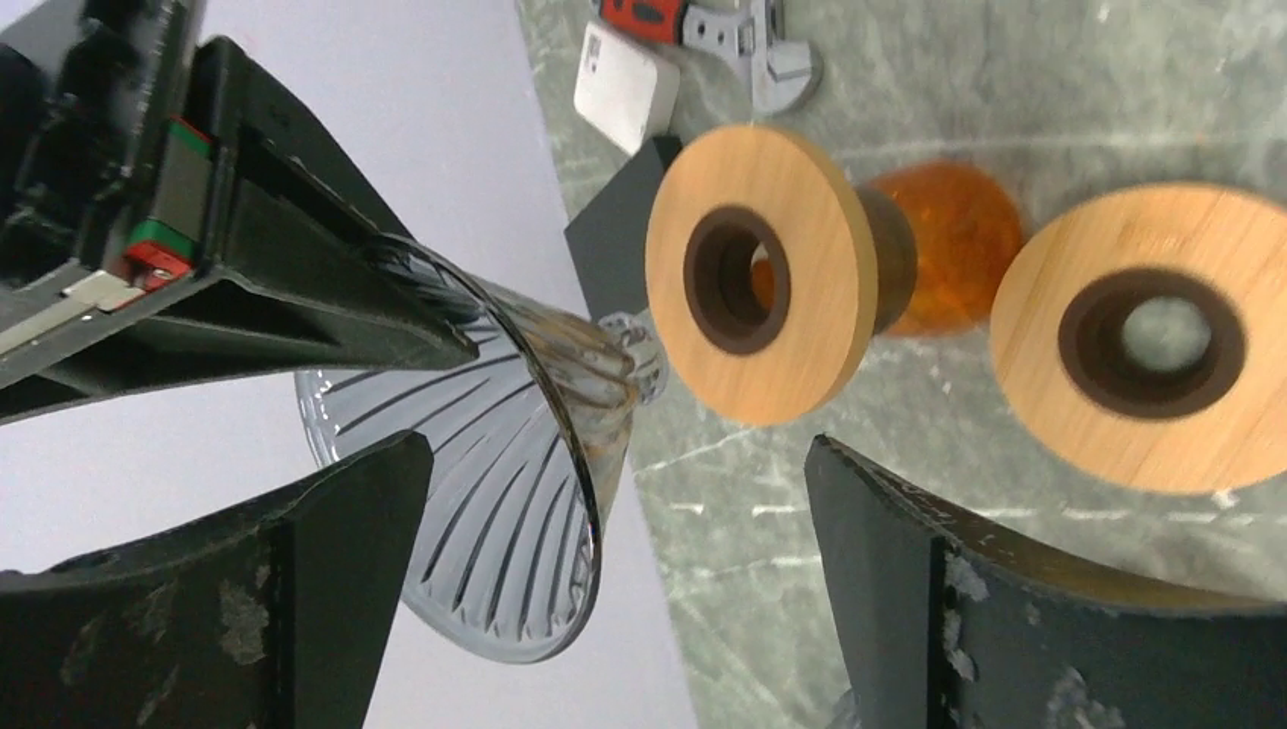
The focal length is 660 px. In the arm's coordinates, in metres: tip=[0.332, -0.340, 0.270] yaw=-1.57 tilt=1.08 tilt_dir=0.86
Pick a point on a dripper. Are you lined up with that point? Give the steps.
Dripper: at (457, 503)
Going straight down, the gripper lands at: (615, 445)
Error right in the image ≈ -0.062 m
Error up in the image ≈ -0.036 m
Image right, in the arm's axes = (cos(yaw), sin(yaw)) = (cos(-1.57), sin(-1.57)) = (0.001, -1.000)
Image up, in the arm's axes = (-sin(yaw), cos(yaw)) = (1.000, 0.001)
Move = error right * image right + error up * image up = -0.062 * (0.001, -1.000) + (-0.036) * (1.000, 0.001) = (-0.036, 0.062) m
Target = tip + move = (0.332, -0.340) + (-0.036, 0.062) = (0.296, -0.278) m
Length of the move = sqrt((-0.036)^2 + 0.062^2) = 0.072 m
Lined up (within 0.02 m)? 0.072 >= 0.02, so no
